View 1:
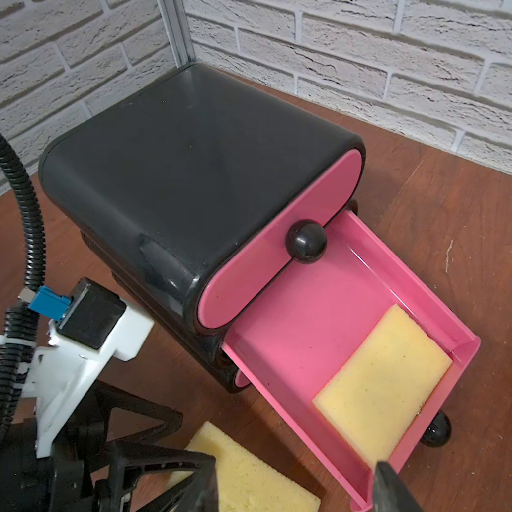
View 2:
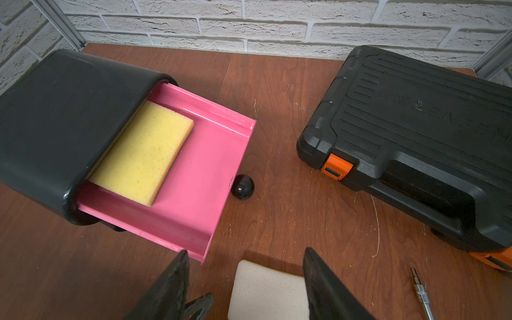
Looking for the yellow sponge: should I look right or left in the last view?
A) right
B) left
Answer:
B
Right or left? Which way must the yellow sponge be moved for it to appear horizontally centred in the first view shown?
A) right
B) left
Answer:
B
